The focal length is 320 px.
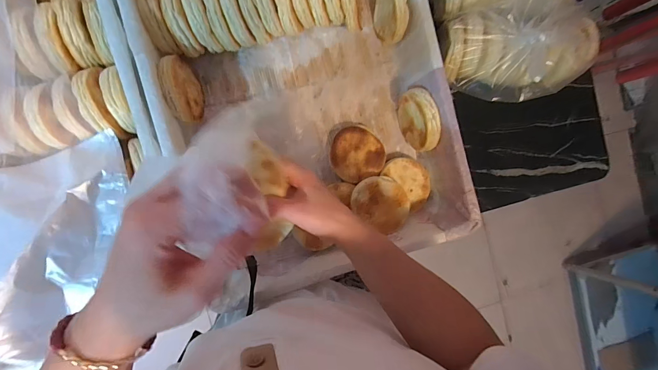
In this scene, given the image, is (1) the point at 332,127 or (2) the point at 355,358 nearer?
(2) the point at 355,358

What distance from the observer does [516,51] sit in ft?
1.66

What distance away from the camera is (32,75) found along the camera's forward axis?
16.12 inches

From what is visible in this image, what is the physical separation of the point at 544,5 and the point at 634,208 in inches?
56.20

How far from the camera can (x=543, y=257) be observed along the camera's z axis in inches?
56.54

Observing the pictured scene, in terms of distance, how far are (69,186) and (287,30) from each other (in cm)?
36.2

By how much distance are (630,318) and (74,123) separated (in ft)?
6.44

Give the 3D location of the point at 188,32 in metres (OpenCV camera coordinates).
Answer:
(-0.196, -0.213, 0.445)

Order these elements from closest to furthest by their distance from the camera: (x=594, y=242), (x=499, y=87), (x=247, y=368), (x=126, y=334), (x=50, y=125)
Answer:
1. (x=126, y=334)
2. (x=247, y=368)
3. (x=50, y=125)
4. (x=499, y=87)
5. (x=594, y=242)

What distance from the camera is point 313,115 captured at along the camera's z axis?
21.67 inches

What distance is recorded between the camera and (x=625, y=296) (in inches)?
53.70

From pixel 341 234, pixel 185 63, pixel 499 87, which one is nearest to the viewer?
pixel 341 234

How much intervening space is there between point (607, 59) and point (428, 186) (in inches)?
61.34

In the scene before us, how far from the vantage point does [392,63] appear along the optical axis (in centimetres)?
56.1

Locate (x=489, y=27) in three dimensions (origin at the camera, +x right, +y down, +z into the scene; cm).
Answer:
(26.2, -25.7, 52.0)

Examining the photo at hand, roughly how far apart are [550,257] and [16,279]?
5.800 ft

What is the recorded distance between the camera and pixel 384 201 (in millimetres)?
520

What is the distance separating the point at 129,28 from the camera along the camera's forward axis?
404mm

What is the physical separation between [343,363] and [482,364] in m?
0.13

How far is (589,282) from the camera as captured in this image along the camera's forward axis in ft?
4.58

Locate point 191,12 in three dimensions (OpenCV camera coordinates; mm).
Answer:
(-188, -237, 436)

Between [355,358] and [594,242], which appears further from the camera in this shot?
[594,242]
